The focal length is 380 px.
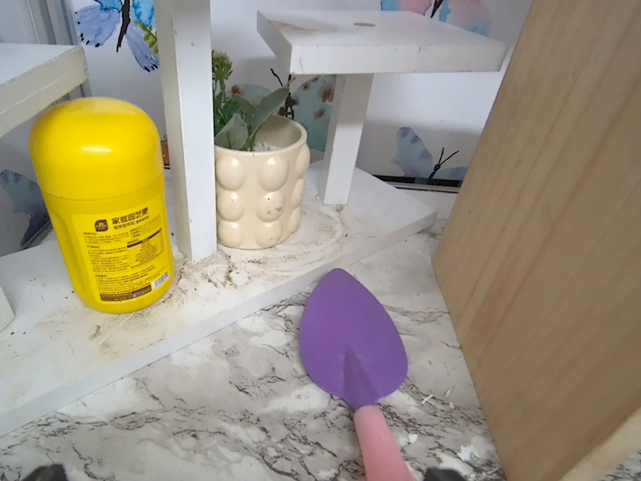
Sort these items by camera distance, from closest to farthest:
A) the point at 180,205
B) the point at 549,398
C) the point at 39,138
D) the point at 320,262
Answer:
the point at 39,138 < the point at 549,398 < the point at 180,205 < the point at 320,262

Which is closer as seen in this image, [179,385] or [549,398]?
[549,398]

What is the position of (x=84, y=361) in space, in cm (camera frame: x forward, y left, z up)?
(20.6, 14.6, -7.0)

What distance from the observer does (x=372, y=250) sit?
0.361 metres

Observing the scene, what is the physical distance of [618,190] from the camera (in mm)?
183

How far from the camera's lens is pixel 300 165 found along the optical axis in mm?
304

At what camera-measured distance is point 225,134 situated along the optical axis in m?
0.279

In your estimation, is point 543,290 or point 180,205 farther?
point 180,205

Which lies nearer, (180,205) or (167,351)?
(167,351)

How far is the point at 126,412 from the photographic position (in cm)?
20.1

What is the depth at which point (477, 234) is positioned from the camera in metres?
0.295

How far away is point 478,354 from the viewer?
268mm

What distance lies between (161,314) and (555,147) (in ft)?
0.808

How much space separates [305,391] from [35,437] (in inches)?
6.32

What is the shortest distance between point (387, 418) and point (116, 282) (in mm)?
184

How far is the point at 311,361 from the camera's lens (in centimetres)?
24.8

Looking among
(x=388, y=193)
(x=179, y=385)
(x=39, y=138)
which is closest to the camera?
(x=39, y=138)

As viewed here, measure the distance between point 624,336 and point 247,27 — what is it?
0.412 m

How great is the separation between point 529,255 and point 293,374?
0.149 metres

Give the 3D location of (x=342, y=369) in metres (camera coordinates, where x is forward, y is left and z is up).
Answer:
(0.248, -0.013, -0.079)

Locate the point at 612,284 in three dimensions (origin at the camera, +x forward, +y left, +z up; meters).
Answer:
(0.178, -0.114, -0.018)

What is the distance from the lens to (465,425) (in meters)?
0.240

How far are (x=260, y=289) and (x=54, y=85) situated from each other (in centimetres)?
17.6
